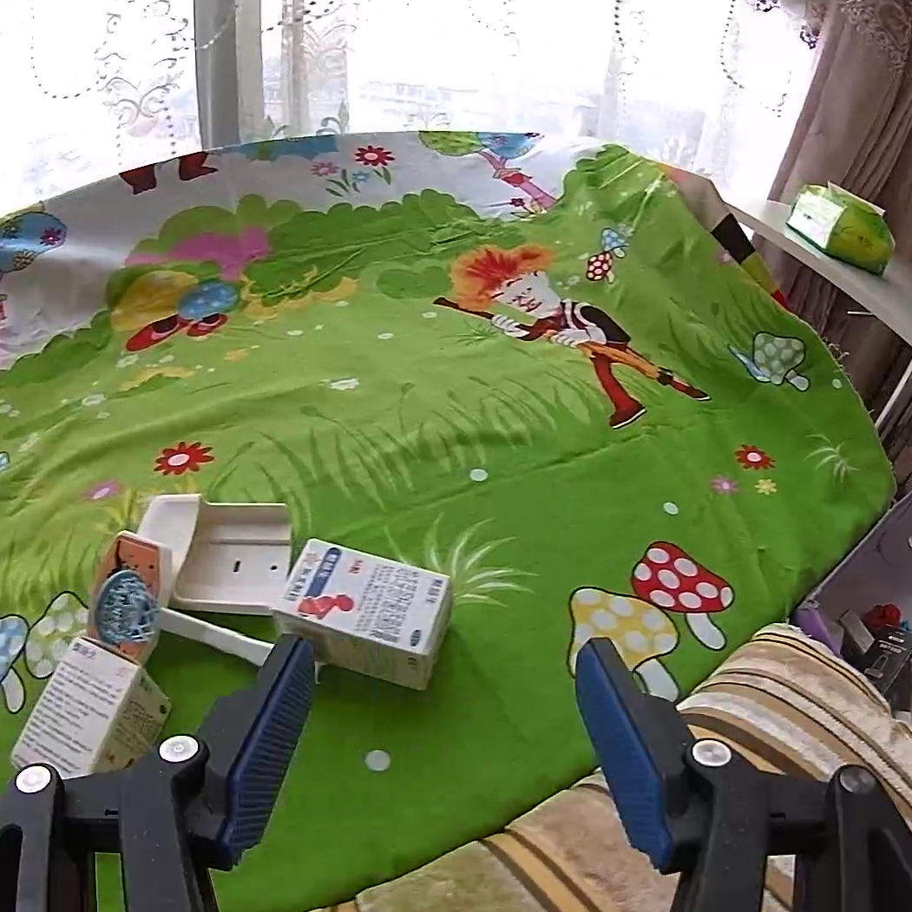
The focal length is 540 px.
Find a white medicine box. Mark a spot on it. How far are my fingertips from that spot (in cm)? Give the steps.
Where the fingertips would meet: at (441, 644), depth ~ 13.1 cm
White medicine box: at (364, 613), depth ~ 21.1 cm
Forward = object depth - fingertip depth = 21.1 - 13.1 = 8.0 cm
Right of the fingertips ~ -3.1 cm
Down from the fingertips ~ 0.9 cm
Straight-line distance = sqrt(forward**2 + right**2 + down**2) = sqrt(8.0**2 + (-3.1)**2 + 0.9**2) = 8.6 cm
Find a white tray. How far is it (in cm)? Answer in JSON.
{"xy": [230, 552], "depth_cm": 26.9}
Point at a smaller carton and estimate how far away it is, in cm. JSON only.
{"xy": [91, 706], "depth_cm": 16.7}
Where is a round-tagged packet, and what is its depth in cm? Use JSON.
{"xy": [131, 599], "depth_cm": 19.2}
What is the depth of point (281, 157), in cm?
47.6
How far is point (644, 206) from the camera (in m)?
0.455
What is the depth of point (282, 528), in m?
0.278
